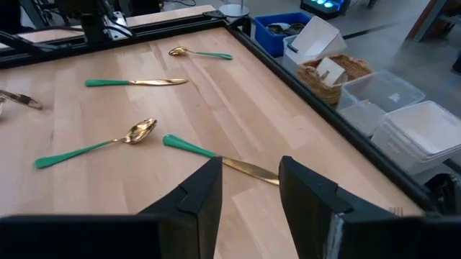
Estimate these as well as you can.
The straight-line distance between the gripper tips and the knife near 241,167 is 11 inches.
